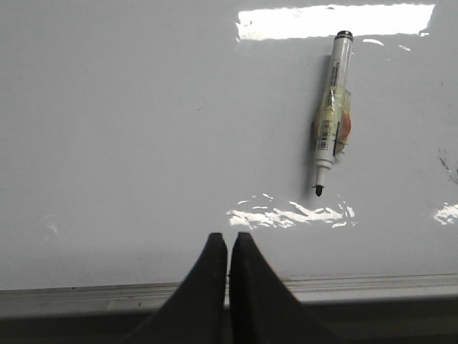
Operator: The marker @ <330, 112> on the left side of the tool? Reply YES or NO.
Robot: NO.
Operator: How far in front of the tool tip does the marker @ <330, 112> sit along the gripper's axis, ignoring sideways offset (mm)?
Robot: 168 mm.
